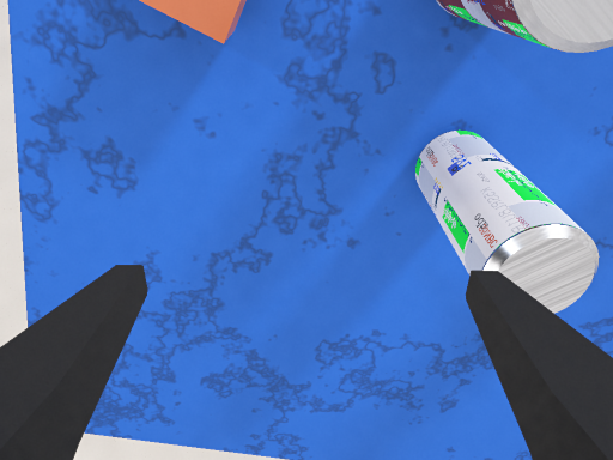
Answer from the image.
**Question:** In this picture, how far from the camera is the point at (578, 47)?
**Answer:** 16.6 centimetres

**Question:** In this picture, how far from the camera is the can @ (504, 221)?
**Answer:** 20.6 centimetres

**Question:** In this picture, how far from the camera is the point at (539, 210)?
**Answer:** 20.4 centimetres

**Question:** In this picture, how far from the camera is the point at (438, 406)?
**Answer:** 45.1 centimetres

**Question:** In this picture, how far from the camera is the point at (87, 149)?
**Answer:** 30.4 centimetres

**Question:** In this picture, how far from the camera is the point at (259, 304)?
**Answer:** 37.7 centimetres

